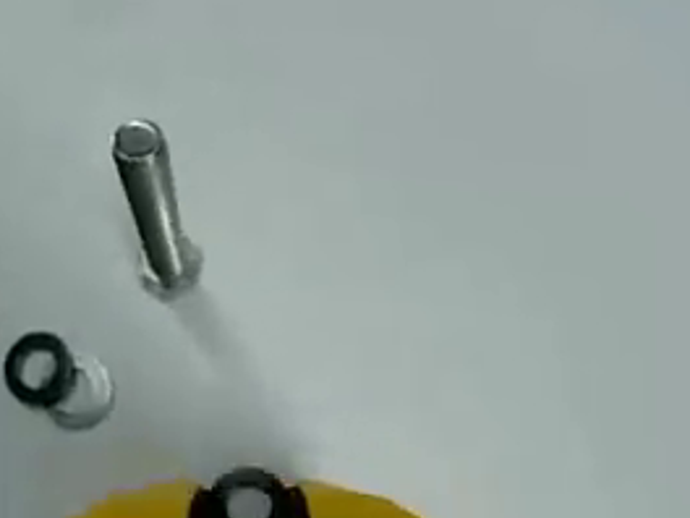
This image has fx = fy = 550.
Of the two, the small washer at <249, 506> and pixel <581, 163>, which is closest to the camera?
the small washer at <249, 506>
Where along the depth axis is the white table at <531, 87>, counting from the camera?
19.1 cm
What depth would a depth sensor at the camera report for pixel <129, 503>?
8.9 cm
How far away does pixel <586, 375> sit from the point where this was shot?
15.2 cm
Can you tell how far pixel <458, 495> is from the camera?
13.3 cm
What is the depth value of pixel <304, 286>?
14.5 cm
Would you say pixel <252, 372> lies more than 30 cm from where the camera is? (yes/no)
no
Estimate the camera's range to pixel <335, 453>.
13.0 cm
